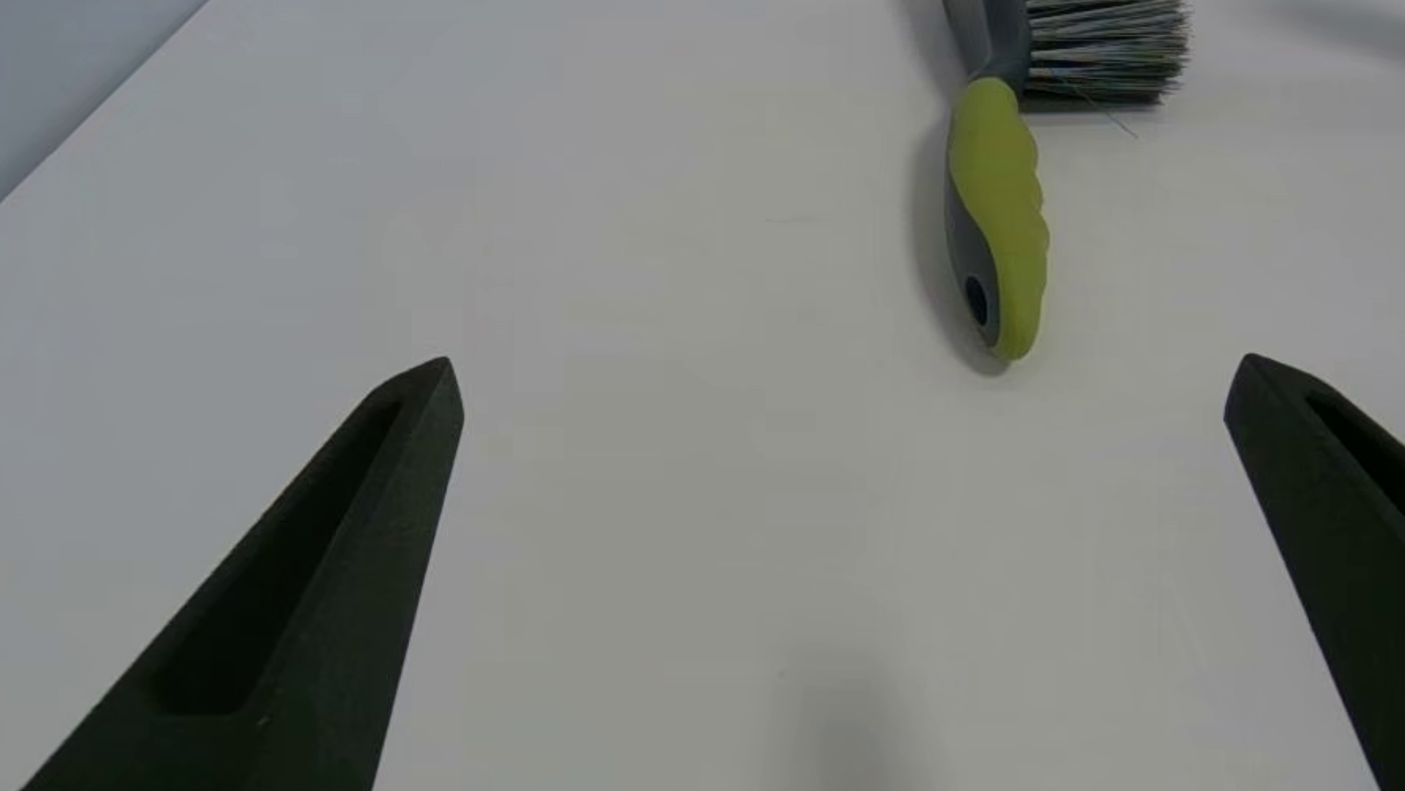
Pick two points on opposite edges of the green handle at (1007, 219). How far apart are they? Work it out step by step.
Real size ≈ 2.7 cm
Opposite edges: (947, 219), (1042, 219)
Apparent size = 1042 - 947 = 95 px
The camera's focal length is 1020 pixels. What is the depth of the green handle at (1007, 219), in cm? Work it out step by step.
Depth = focal length · real size / apparent size = 1020 · 2.7 / 95 = 29.0 cm
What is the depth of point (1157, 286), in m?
0.307
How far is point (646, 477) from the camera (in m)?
0.252
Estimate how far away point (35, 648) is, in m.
0.217
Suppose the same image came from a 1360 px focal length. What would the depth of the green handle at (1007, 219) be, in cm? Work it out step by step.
Depth = focal length · real size / apparent size = 1360 · 2.7 / 95 = 38.7 cm
